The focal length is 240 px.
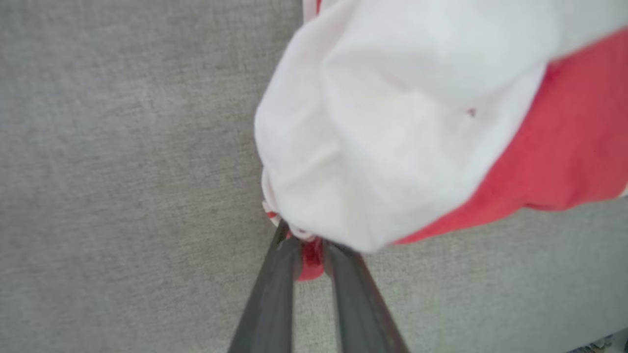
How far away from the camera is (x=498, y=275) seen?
0.13 meters

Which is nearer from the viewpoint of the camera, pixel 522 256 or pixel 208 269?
pixel 208 269

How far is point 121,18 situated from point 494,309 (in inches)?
8.54

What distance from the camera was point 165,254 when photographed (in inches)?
3.70

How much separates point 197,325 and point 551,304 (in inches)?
7.98

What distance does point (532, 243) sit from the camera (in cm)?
12.3

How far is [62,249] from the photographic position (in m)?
0.09

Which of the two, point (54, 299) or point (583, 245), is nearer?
point (54, 299)

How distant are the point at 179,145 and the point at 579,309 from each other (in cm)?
25.2

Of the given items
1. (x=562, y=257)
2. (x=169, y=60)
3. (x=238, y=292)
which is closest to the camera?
(x=169, y=60)

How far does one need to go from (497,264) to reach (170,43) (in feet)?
0.57

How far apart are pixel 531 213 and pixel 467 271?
0.04 meters

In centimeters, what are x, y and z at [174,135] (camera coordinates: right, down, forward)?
(-5.0, -1.8, 8.5)

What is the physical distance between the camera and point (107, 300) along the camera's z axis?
0.310 feet

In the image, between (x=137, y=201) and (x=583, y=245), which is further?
(x=583, y=245)

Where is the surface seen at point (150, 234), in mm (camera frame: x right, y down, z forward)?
(-64, 18, 91)

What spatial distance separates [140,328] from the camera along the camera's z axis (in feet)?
0.33

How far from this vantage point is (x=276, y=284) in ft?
0.21

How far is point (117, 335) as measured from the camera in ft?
0.33

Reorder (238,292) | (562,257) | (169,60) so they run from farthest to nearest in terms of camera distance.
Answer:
1. (562,257)
2. (238,292)
3. (169,60)

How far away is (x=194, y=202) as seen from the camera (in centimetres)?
9.1

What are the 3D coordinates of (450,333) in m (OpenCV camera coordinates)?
(0.077, 0.084, 0.133)

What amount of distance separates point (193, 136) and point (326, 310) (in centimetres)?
9.5
